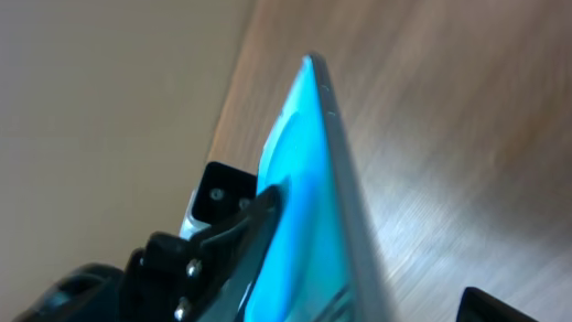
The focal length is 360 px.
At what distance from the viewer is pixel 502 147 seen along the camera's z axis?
315 millimetres

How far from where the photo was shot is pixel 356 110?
1.394 ft

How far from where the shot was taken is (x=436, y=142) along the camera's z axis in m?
0.357

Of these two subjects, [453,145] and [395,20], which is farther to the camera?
[395,20]

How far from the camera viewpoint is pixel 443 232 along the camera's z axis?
14.32 inches

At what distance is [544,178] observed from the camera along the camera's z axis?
0.293 metres

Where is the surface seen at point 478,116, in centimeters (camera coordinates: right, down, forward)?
(17.6, -4.1, 32.6)

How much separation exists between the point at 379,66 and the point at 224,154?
0.343 meters

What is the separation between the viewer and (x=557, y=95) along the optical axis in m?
0.282

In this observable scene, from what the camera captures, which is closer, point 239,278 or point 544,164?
point 239,278

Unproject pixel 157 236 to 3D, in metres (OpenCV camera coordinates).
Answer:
(-0.066, 0.039, 0.181)

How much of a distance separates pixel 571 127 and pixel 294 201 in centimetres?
27.1

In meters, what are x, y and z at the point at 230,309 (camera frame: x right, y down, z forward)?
(-0.020, 0.055, 0.131)

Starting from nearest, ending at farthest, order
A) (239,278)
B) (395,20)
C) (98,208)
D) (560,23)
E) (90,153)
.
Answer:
1. (239,278)
2. (560,23)
3. (395,20)
4. (90,153)
5. (98,208)

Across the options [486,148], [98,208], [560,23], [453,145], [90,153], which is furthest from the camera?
[98,208]

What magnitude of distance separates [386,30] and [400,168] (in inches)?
5.83

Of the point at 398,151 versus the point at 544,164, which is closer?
the point at 544,164

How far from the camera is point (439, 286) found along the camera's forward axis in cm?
37.4

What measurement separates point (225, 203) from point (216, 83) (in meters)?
0.402

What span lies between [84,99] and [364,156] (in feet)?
1.204

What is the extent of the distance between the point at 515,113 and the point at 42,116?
52.3 centimetres

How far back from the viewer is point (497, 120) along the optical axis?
31.5 cm

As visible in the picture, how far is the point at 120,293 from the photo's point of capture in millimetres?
165
